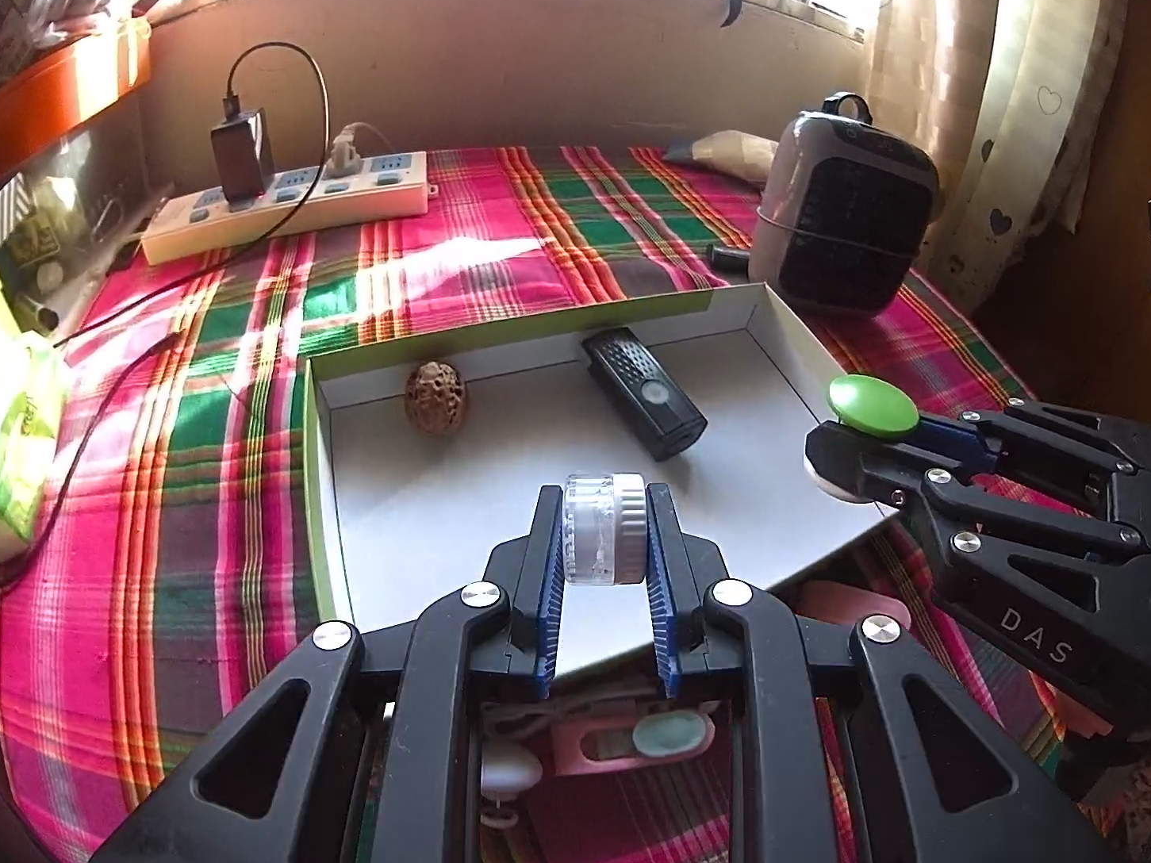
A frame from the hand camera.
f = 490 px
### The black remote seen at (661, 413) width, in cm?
Roughly 2.8 centimetres

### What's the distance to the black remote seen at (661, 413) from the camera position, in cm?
Roughly 20.2 centimetres

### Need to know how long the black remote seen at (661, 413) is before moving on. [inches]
Roughly 2.6 inches

